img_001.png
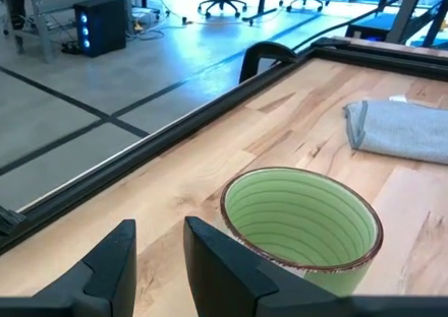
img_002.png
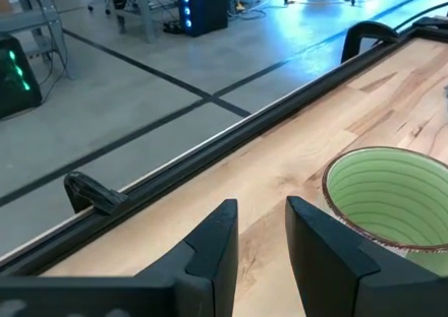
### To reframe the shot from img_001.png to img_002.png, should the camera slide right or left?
left

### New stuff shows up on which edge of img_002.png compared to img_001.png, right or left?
left

